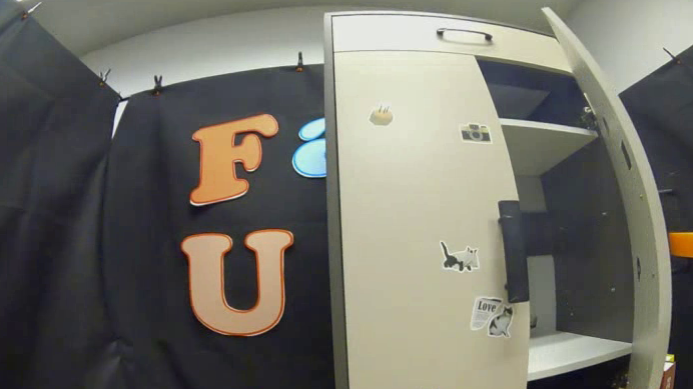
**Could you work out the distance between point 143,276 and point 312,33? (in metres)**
About 1.295 metres

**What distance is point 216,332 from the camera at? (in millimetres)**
About 807 millimetres

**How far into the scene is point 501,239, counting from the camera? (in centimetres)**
About 40.7 centimetres

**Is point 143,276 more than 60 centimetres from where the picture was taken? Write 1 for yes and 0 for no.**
1

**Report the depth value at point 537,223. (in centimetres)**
About 69.7 centimetres

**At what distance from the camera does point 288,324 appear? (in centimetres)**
About 81.2 centimetres

